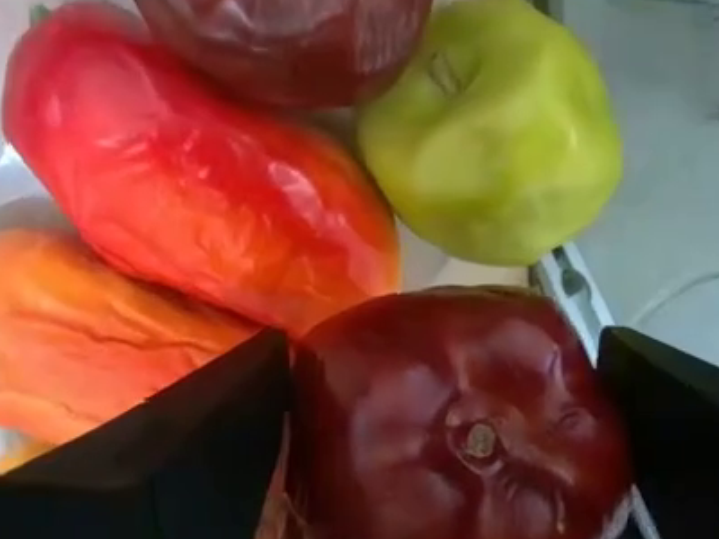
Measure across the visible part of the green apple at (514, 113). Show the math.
True span: about 6.2 cm
Edge pixels: (423, 237), (574, 34)
Apparent span = sqrt((574 - 423)^2 + (237 - 34)^2) = 253 px
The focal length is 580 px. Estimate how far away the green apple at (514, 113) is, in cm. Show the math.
Distance = focal length * true span / apparent span = 580 * 6.2 / 253 = 14.2 cm
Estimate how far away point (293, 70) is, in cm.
12.0
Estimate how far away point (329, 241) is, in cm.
14.7
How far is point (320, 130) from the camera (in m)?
0.150
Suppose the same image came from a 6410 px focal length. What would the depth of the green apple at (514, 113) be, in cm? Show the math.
Distance = focal length * true span / apparent span = 6410 * 6.2 / 253 = 157.1 cm
